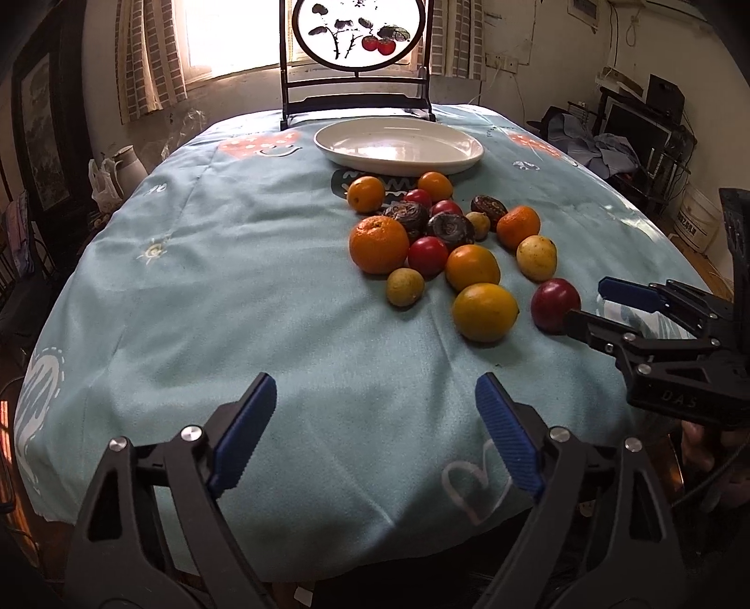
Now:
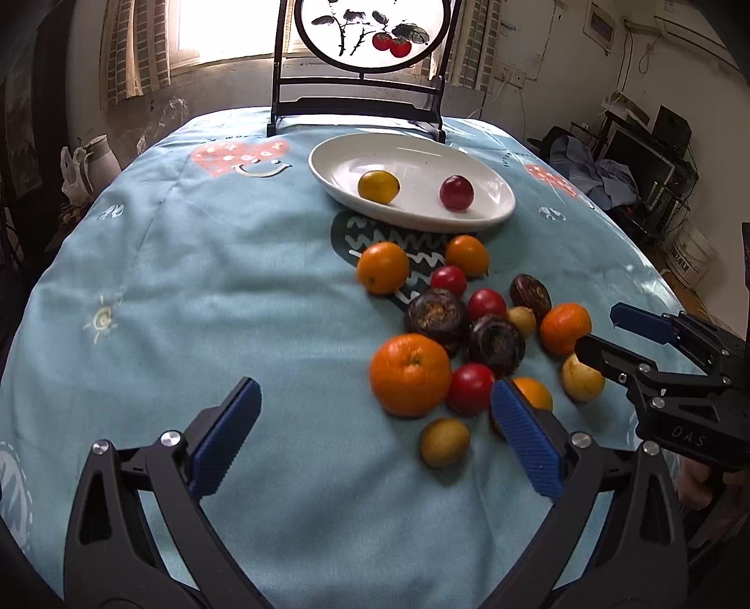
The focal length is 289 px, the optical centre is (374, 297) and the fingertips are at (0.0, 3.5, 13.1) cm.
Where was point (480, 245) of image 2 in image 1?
[445, 178]
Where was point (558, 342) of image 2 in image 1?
[509, 231]
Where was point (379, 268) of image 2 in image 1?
[361, 192]
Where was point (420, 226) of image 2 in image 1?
[399, 170]
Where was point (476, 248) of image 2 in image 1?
[442, 180]
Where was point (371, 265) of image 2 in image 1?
[355, 190]
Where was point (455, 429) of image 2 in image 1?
[410, 271]
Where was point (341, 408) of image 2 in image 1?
[330, 273]
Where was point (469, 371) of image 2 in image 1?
[423, 239]
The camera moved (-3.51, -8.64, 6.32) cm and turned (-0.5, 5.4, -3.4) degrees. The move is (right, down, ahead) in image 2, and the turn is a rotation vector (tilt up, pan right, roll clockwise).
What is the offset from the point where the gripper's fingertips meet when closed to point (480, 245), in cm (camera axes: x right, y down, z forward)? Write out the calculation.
In image 1: (445, 178)
Lens distortion: too large to triangulate
Depth ≈ 23.4 cm
Right of the camera ≈ 9.1 cm
Down from the camera ≈ -4.5 cm
Offset = (right, down, depth) - fingertips = (9.1, -4.5, 23.4) - (0.0, 3.5, 13.1) = (9.1, -8.0, 10.3) cm
Between the fingers? no
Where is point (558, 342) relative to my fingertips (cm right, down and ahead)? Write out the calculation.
In image 1: (509, 231)
Lens distortion: too large to triangulate
Depth ≈ 18.1 cm
Right of the camera ≈ 13.6 cm
Down from the camera ≈ 3.4 cm
Offset = (right, down, depth) - fingertips = (13.6, 3.4, 18.1) - (0.0, 3.5, 13.1) = (13.6, -0.1, 5.0) cm
Between the fingers? no
